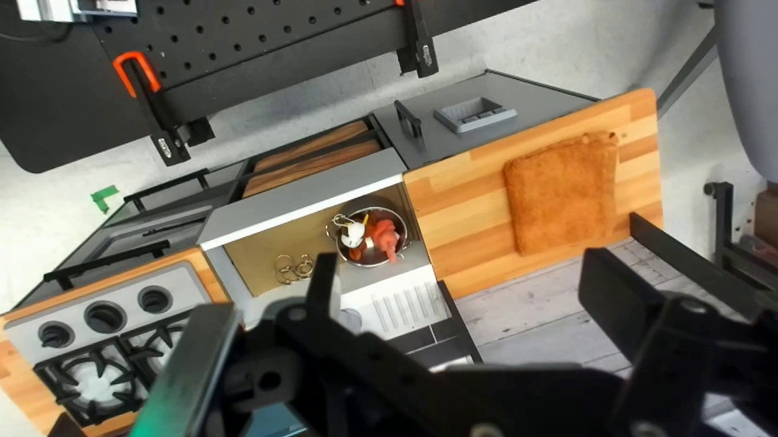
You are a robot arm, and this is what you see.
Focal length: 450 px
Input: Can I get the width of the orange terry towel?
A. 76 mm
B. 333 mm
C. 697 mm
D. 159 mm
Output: D
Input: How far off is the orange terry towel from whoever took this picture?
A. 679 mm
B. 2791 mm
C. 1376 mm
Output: A
